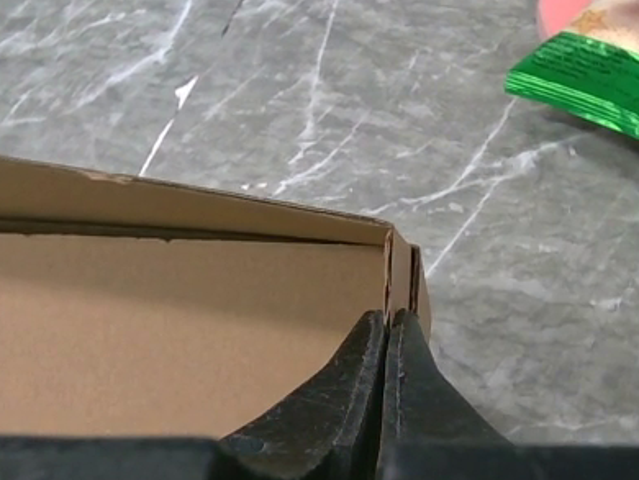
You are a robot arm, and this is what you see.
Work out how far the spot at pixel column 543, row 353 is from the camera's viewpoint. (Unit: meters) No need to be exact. I'd say 0.34 meters.
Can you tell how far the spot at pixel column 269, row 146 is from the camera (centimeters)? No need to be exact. Estimated at 43 centimeters.
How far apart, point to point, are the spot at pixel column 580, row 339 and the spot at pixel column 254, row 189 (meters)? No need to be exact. I get 0.22 meters.
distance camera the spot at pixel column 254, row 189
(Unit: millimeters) Roughly 414 millimeters from the viewpoint.
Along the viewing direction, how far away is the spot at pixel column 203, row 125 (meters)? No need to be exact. Looks like 0.44 meters.
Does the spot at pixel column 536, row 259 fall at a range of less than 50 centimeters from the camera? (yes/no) Yes.
